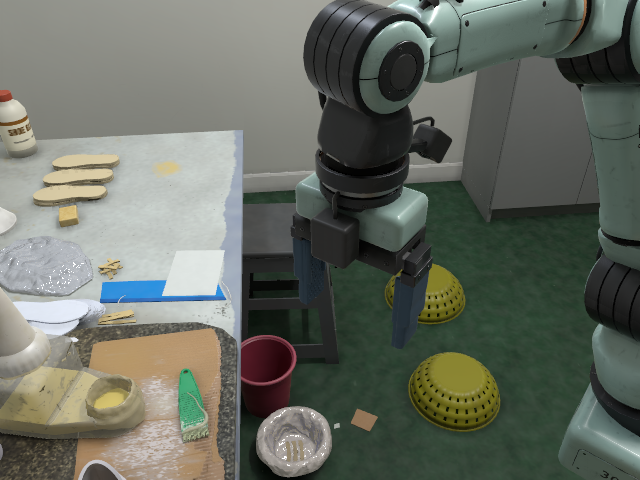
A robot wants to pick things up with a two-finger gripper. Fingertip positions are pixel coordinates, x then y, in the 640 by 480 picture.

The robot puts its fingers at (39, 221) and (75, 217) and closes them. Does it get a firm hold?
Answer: No

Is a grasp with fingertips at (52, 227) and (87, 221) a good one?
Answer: Yes

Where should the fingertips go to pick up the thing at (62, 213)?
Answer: [[56, 220], [83, 216]]

